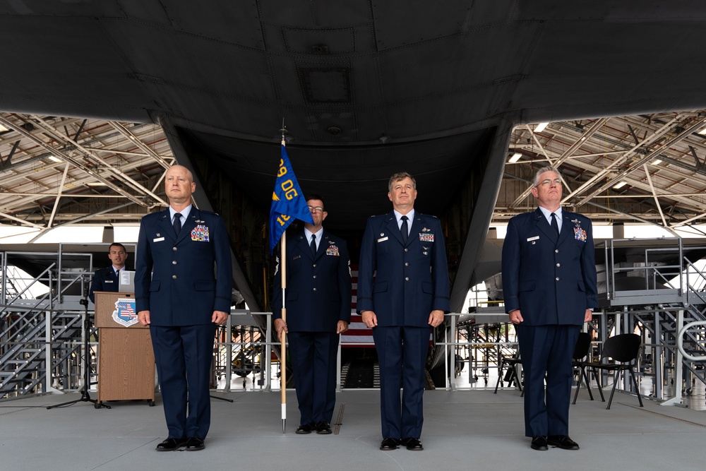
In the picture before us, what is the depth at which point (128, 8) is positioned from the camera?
425cm

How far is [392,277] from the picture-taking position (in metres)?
3.73

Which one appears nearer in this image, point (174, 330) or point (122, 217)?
point (174, 330)

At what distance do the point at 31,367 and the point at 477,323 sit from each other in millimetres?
11494

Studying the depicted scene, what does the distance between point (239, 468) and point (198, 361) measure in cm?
85

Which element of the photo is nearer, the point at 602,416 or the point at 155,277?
the point at 155,277

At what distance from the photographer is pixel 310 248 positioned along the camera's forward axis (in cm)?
439

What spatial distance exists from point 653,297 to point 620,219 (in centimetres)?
2164

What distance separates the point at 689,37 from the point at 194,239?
13.5 feet

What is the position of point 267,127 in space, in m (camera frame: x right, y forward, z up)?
(-0.86, 5.88, 1.08)

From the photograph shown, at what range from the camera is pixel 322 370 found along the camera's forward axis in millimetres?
4227

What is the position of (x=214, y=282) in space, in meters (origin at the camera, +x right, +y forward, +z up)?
(-0.89, 3.79, -0.30)

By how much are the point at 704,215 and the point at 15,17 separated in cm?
2721

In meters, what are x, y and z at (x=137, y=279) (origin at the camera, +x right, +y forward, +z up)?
(-1.37, 3.73, -0.28)

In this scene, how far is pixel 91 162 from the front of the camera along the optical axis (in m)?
22.2

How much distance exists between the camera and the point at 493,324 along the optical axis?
65.2 feet

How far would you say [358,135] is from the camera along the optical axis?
602 centimetres

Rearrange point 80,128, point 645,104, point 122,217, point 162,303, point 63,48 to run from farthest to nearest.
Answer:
point 122,217
point 80,128
point 645,104
point 63,48
point 162,303

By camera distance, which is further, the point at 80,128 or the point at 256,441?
the point at 80,128

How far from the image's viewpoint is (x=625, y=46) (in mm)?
4816

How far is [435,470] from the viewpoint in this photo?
9.55 ft

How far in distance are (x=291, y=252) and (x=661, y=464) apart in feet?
8.91

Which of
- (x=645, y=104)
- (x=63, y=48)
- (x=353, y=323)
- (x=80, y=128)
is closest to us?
(x=63, y=48)
